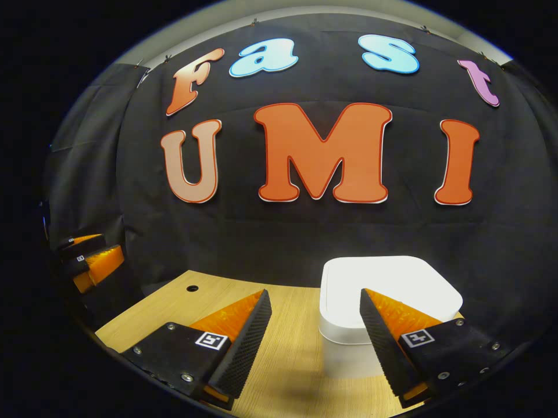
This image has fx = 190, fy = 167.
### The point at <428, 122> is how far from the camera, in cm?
31.5 cm

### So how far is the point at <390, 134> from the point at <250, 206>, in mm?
447 mm

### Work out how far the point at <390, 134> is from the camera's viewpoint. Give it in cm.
36.5 cm

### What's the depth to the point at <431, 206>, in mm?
398 mm

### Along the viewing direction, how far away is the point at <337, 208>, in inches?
18.8 in

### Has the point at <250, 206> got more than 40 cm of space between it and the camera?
Yes

